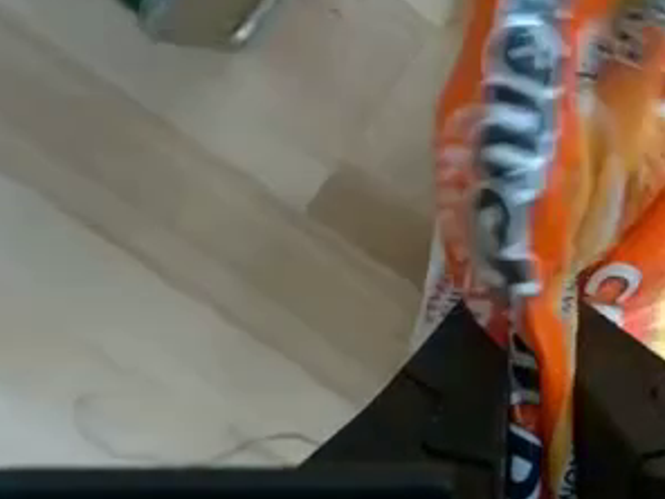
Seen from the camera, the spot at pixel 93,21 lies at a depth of 0.140 metres.
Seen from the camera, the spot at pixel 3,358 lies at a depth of 0.158 metres.
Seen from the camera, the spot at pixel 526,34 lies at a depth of 0.081 metres.
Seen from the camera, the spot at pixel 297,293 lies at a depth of 0.151 metres.
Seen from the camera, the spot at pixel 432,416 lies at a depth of 0.066 metres.
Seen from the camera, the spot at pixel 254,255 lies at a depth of 0.149 metres.
